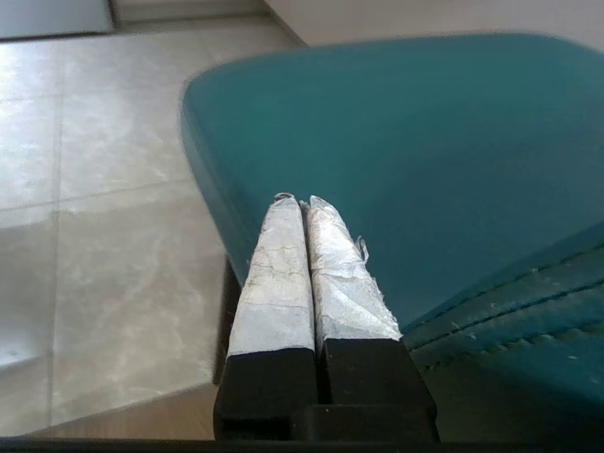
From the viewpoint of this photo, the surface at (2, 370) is 70.6 cm away.
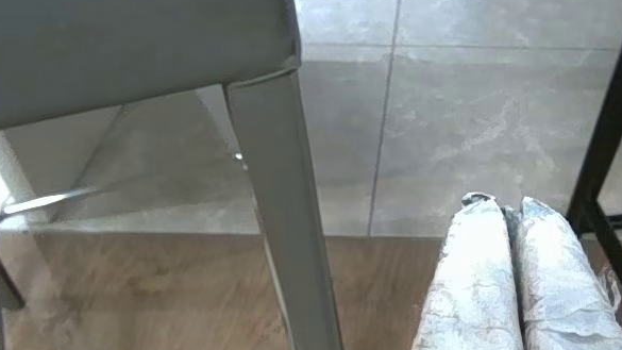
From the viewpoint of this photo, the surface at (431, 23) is 157.6 cm away.
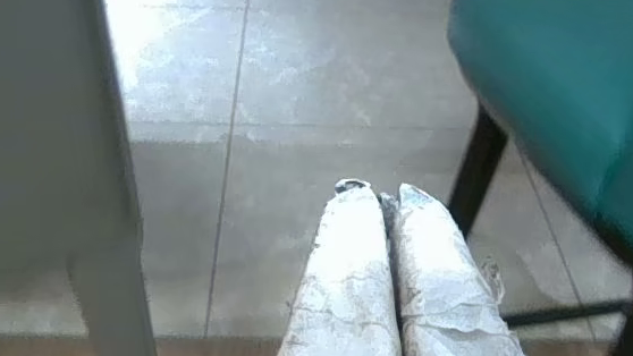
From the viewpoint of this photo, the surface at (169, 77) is 170.7 cm away.
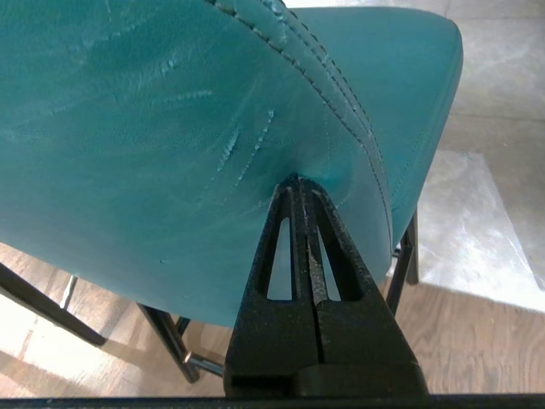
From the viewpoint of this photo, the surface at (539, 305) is 73.7 cm away.
